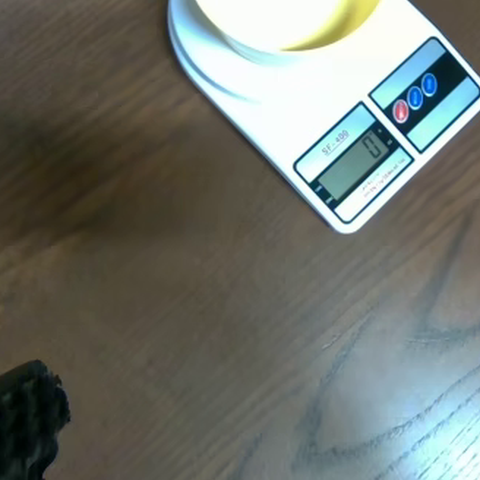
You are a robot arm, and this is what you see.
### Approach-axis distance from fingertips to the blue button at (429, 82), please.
27.4 centimetres

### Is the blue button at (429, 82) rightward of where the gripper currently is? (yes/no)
yes

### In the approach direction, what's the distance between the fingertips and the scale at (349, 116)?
25.4 centimetres

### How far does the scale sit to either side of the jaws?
4.1 centimetres to the right

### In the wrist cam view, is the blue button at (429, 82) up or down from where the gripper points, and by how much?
1.7 centimetres up

